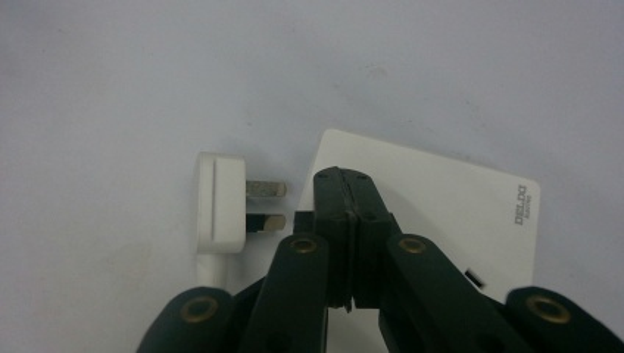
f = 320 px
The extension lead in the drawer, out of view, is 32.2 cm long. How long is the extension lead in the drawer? The extension lead in the drawer is 32.2 cm long.
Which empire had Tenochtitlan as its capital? Tenochtitlan was the capital of the Aztec Empire.
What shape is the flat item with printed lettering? It looks like a rectangle with slightly rounded corners.
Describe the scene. A white plug and a flat white panel with grey lettering lie on a pale surface. A dark gripper reaches in from the bottom and covers part of the panel.
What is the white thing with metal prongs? A power plug
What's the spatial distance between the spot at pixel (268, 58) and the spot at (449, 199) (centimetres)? 10.8
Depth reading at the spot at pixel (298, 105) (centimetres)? 15.3
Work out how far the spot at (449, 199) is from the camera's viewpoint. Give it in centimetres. 11.6
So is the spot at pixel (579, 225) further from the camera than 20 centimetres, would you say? No
